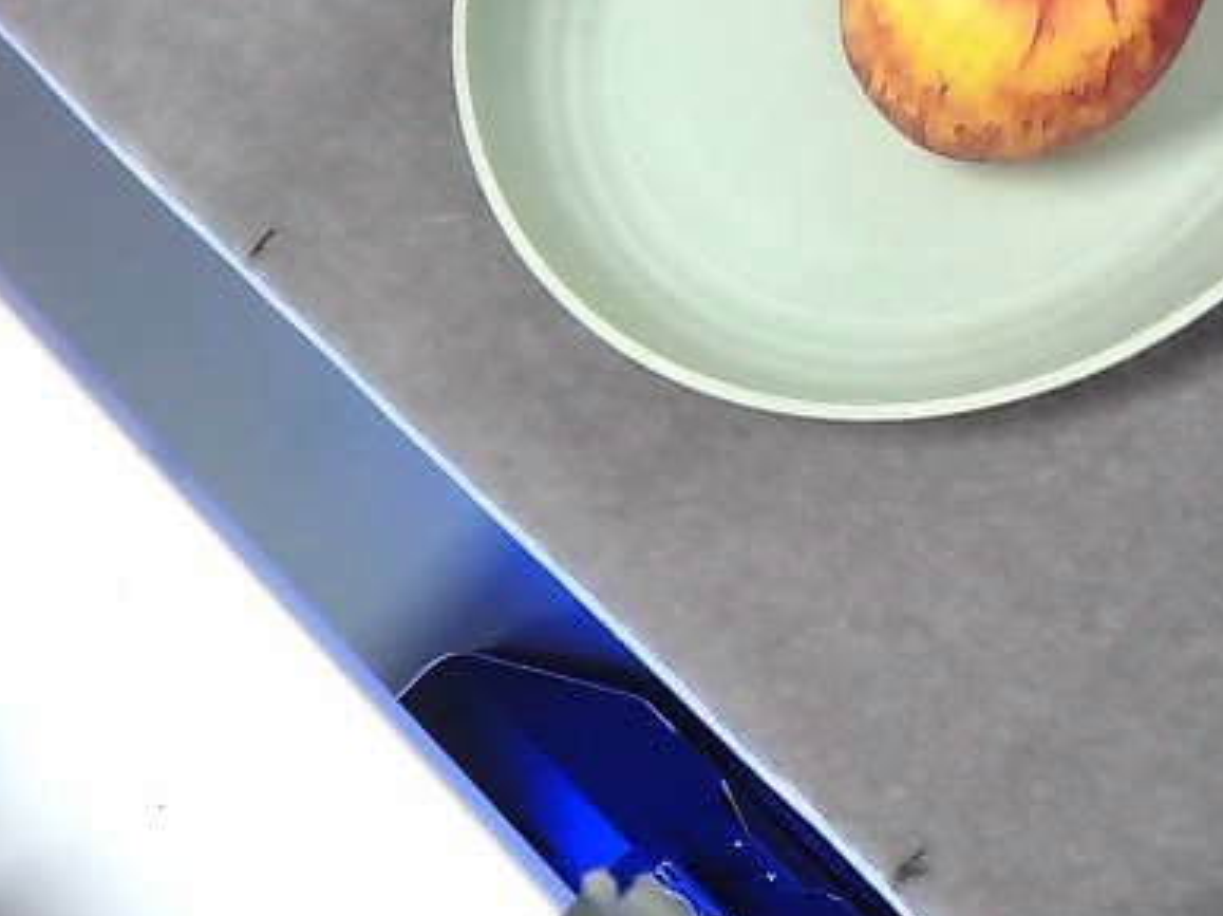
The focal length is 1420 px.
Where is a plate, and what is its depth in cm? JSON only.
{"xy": [685, 163], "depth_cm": 32.8}
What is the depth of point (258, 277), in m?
0.354
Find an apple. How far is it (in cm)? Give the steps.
Pixel: (1012, 20)
Endpoints: (844, 26), (1189, 26)
Apparent size = 1189 − 844 = 345 px
Actual size ≈ 6.1 cm
Depth = focal length × actual size ÷ apparent size = 1420 × 6.1 ÷ 345 = 25.1 cm
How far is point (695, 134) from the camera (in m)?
0.329
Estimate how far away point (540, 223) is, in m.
0.322
